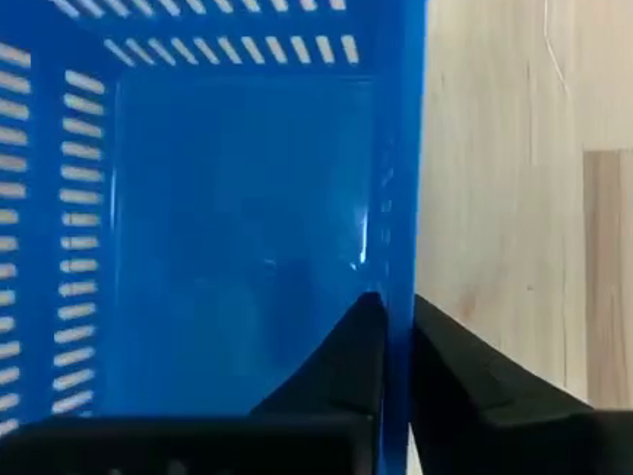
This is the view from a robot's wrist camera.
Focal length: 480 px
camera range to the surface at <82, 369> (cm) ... 15
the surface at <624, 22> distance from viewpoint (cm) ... 13
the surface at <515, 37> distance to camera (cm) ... 13
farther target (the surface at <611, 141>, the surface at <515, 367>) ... surface at <611, 141>
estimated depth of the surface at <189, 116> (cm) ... 15
